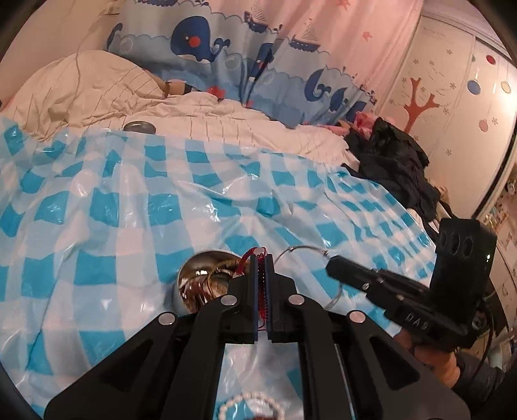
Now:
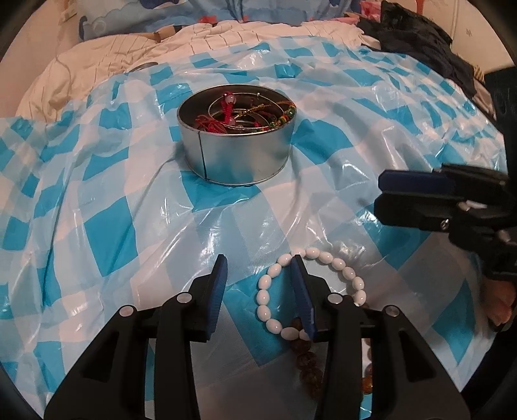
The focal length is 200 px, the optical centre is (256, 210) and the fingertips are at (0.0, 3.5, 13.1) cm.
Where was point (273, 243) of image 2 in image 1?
[232, 387]
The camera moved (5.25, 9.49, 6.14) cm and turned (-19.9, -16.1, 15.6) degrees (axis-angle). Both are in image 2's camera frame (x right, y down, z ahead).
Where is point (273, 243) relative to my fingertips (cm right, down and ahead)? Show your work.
In image 1: (232, 387)
Lens distortion: too large to triangulate
Depth by eye ≈ 12.6 cm
Right of the camera = (x - centre x) · depth / focal length = (273 - 256) · 12.6 / 200 = 1.1 cm
Down from the camera = (y - centre y) · depth / focal length = (243 - 210) · 12.6 / 200 = 2.1 cm
From the fingertips = (right, down, depth) - fingertips = (1.1, 2.1, 12.6) - (0.0, 3.5, 13.1) = (1.1, -1.4, -0.5) cm
Between the fingers? maybe
